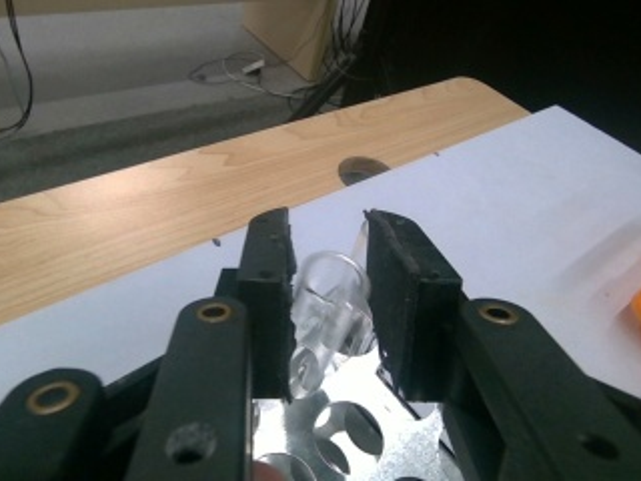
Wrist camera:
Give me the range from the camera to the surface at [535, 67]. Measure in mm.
The depth is 1084 mm.
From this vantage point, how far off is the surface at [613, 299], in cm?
Somewhere near 28.5 cm.
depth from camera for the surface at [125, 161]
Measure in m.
It's about 1.268 m away.
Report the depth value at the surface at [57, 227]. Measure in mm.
That's 250 mm.
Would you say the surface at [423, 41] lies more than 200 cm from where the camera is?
No
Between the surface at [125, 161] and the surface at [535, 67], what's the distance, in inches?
44.6 in
